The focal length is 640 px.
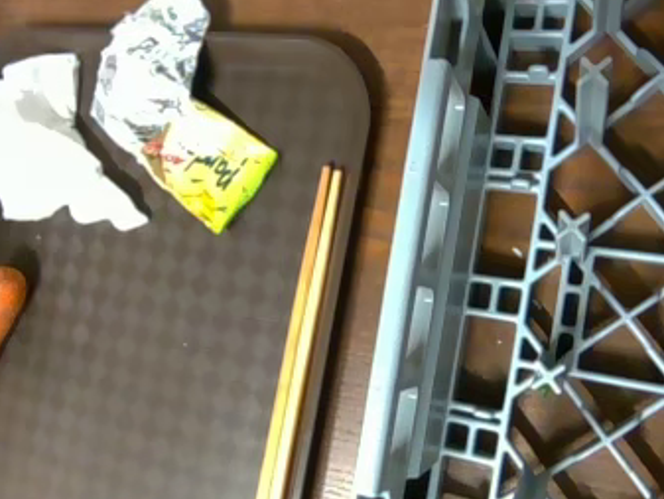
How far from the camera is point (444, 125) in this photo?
239mm

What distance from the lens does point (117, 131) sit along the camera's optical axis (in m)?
0.384

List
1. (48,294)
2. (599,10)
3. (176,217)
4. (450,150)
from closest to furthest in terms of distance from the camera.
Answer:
(450,150) → (599,10) → (176,217) → (48,294)

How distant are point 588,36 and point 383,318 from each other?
0.170 metres

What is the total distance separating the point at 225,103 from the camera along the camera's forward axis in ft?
1.232

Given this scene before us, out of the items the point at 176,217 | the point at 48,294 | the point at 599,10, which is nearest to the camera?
the point at 599,10

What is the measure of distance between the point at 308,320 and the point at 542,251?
0.403 ft

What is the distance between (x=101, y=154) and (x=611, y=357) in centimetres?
31.4

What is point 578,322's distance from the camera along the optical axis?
28.3 centimetres

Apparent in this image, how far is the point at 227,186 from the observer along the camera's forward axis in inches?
14.39

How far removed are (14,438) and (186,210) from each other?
18.8 cm

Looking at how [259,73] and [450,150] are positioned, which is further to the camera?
[259,73]

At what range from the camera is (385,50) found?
0.349 metres

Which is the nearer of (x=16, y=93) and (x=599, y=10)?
(x=599, y=10)

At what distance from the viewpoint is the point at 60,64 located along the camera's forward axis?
41.1 cm

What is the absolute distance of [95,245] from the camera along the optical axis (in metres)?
0.398

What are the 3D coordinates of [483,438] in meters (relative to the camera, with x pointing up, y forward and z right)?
(-0.089, 0.294, 0.071)

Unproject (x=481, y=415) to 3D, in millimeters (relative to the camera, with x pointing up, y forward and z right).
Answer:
(-77, 291, 69)

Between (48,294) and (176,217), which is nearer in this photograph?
(176,217)

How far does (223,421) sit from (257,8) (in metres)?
0.238

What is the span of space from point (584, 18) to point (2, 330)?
374 millimetres

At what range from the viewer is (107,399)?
381mm

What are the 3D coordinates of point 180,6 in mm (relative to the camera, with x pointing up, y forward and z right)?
(136, 369, -85)
